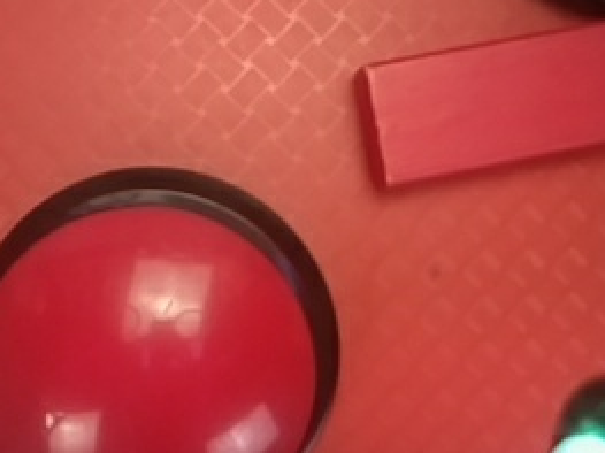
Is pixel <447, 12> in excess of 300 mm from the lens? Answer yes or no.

No.

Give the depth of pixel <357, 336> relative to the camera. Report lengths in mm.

Around 193 mm.

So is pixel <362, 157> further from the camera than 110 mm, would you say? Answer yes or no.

Yes.

